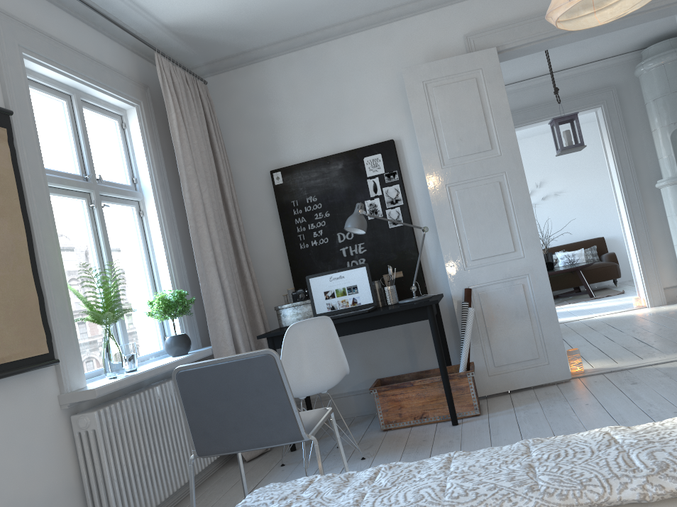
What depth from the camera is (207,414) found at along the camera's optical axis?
2.34m

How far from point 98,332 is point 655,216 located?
6.10 m

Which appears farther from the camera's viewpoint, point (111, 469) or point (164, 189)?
point (164, 189)

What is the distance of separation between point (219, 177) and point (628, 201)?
4775 mm

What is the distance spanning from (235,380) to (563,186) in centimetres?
984

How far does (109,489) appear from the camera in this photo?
270 cm

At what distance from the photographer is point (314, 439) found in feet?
7.59

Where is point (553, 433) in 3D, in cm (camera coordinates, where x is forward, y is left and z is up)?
(319, -109, -91)

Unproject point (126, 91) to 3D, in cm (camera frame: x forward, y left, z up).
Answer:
(391, 131, 100)

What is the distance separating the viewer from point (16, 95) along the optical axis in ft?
9.43

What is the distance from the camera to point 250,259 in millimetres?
4642

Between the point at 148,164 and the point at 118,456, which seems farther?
the point at 148,164

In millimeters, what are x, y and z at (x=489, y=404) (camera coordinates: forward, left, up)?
(4094, -982, -985)

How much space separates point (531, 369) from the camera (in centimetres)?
426

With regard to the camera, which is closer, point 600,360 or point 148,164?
point 148,164

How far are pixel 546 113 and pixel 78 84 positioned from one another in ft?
17.7

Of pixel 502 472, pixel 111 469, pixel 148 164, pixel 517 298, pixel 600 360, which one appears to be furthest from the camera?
pixel 600 360

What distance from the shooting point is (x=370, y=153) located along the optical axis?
455 cm

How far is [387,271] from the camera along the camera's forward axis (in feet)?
14.8

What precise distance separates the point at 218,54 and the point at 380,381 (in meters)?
2.65

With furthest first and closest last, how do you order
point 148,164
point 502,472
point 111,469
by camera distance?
point 148,164, point 111,469, point 502,472

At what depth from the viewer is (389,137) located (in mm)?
4580

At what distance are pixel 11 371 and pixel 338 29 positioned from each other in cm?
325
